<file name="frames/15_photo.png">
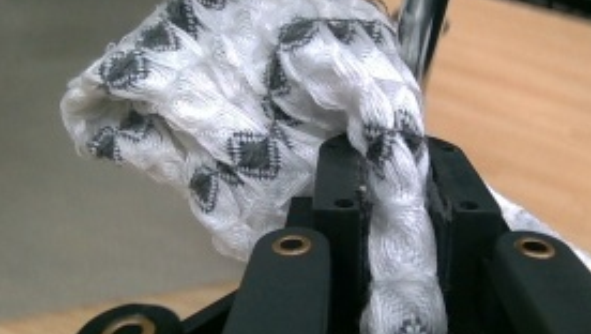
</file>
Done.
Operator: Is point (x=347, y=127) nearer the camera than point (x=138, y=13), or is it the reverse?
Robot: point (x=347, y=127)
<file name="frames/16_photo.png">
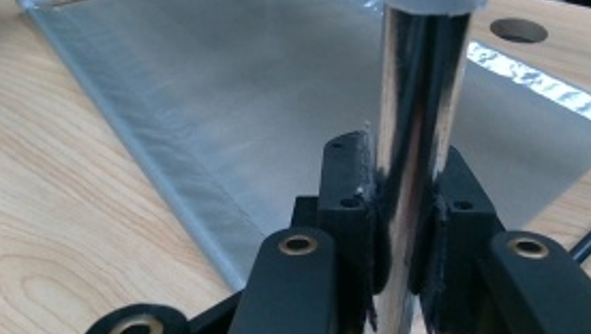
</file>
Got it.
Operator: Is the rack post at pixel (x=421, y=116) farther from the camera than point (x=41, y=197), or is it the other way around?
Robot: point (x=41, y=197)
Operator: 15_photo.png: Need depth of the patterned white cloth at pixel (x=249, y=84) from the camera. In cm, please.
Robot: 10.0
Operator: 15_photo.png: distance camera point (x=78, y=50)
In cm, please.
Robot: 33.2
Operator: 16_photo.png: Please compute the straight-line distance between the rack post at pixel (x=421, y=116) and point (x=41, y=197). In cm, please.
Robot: 25.9
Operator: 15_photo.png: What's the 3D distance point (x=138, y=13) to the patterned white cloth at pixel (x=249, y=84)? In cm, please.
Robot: 30.9
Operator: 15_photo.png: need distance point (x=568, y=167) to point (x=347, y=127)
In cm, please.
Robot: 22.3
